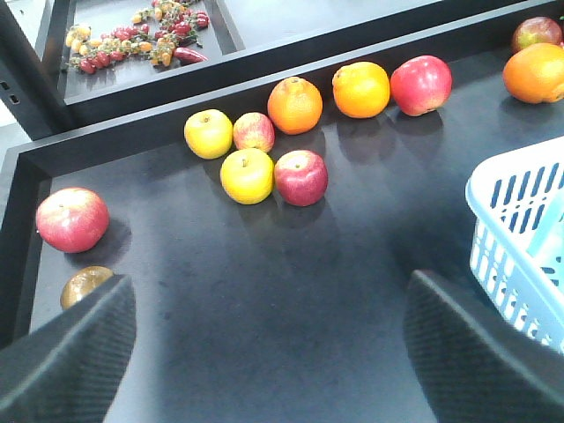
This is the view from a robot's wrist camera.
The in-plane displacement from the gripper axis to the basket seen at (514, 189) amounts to 26.1 centimeters to the right and 9.5 centimeters down.
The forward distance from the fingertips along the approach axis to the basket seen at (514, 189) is 32.7 centimeters.
